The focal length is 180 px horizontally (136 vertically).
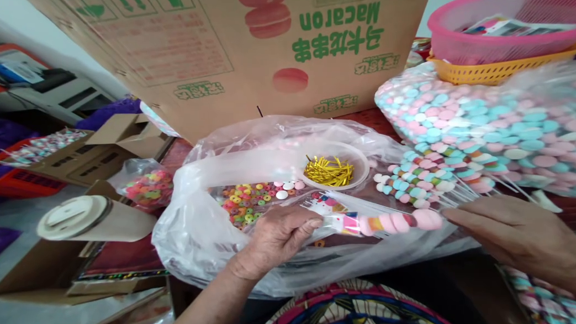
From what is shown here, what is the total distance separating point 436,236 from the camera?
0.298m

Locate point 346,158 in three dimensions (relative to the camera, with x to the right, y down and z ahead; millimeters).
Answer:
(153, -11, 443)

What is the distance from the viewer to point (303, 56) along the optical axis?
1.310 ft

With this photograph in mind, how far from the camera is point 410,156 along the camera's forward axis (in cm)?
38.0

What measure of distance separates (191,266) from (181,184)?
147 millimetres

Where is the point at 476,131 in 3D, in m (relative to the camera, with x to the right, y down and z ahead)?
(0.372, -0.078, 0.309)

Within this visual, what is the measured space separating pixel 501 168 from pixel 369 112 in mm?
413

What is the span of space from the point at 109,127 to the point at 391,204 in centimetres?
190.7

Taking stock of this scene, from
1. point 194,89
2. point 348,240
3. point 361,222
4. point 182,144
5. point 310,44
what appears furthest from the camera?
point 182,144

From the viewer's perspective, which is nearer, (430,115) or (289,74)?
(430,115)

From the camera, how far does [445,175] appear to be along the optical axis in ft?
1.102

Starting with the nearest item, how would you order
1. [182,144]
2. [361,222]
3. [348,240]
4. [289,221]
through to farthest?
[361,222] < [289,221] < [348,240] < [182,144]

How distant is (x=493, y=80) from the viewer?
33.1 centimetres

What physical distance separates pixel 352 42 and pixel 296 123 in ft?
0.967

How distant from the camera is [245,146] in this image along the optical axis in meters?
0.431

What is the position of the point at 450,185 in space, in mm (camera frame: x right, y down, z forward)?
(318, 60, 320)

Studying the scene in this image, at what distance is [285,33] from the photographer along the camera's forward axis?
350mm

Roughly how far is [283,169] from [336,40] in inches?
16.75

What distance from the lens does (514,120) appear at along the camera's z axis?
0.274 meters

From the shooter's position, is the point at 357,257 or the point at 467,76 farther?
the point at 467,76

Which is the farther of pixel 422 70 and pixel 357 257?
pixel 422 70

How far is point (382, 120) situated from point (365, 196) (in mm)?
376

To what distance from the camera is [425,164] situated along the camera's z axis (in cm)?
36.0
